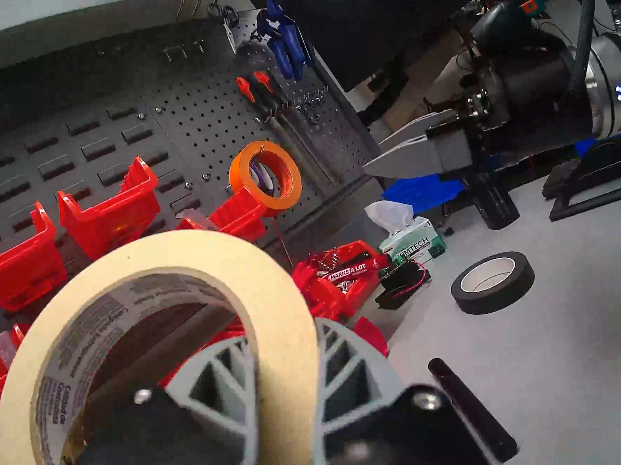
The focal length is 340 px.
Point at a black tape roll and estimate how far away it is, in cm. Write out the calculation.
Position in the image: (501, 278)
Edges: (456, 302), (530, 265)
Size in pixels = √((530 - 456)² + (302 - 265)²) = 83 px
True size ≈ 10.7 cm
Distance from the camera = focal length · true size / size in pixels = 340 · 10.7 / 83 = 43.8 cm
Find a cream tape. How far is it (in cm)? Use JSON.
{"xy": [119, 290], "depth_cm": 13.1}
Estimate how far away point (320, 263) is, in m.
0.562
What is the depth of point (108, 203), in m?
0.373
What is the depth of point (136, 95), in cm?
59.7
